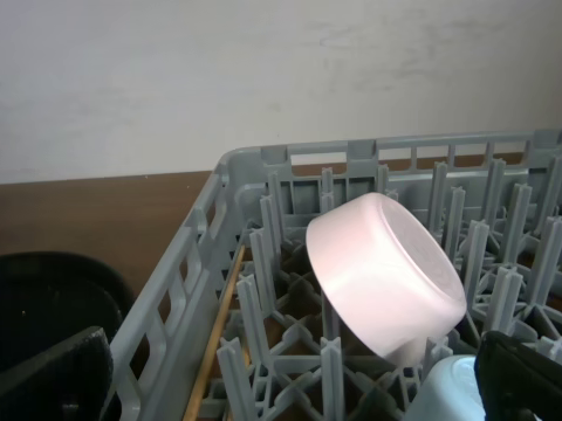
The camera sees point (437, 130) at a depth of 59.3 centimeters.
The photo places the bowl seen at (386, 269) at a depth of 21.2 centimeters.
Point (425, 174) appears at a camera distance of 41.7 centimeters.
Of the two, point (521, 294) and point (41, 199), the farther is point (41, 199).
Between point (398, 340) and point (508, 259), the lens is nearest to point (398, 340).
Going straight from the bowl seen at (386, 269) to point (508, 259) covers 21.3 centimeters.
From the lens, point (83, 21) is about 55.7 centimeters away.
